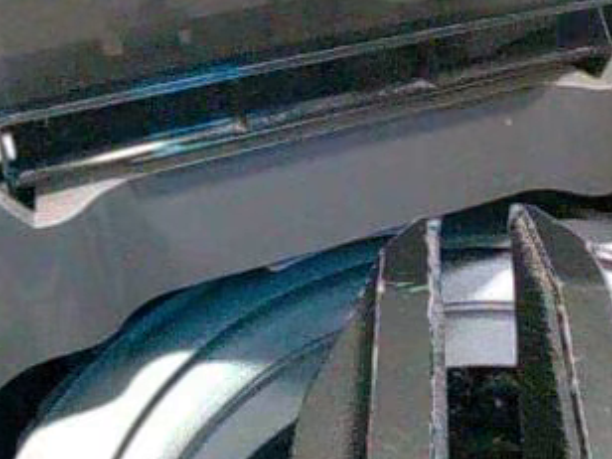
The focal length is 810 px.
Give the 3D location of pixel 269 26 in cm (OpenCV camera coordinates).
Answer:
(-1.8, -10.0, 39.2)

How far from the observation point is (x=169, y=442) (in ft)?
1.369

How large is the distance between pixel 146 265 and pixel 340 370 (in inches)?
12.13

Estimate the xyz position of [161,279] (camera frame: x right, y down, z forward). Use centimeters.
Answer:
(-6.7, 2.2, 39.0)

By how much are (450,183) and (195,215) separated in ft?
0.417

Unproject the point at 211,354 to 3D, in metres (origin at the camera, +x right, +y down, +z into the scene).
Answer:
(-0.048, 0.064, 0.436)

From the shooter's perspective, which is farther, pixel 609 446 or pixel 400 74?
pixel 400 74

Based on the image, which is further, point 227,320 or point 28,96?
point 227,320

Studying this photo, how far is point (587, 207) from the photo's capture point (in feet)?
1.513

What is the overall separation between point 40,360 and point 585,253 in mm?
319

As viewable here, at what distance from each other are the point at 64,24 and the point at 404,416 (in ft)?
1.053

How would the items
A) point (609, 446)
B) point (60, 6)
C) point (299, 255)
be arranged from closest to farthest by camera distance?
point (609, 446), point (60, 6), point (299, 255)

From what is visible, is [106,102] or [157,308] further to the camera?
[157,308]

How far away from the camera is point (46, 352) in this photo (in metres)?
0.370

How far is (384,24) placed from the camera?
41.1 cm

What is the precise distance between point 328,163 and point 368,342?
0.298 metres

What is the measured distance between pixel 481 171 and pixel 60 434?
0.232m

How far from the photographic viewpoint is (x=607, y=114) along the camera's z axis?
0.407 metres

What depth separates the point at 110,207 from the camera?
1.176 ft

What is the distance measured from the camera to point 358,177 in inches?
15.33

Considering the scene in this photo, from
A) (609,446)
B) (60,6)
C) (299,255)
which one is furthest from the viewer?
(299,255)

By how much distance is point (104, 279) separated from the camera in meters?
0.373

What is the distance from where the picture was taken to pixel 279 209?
1.275 feet
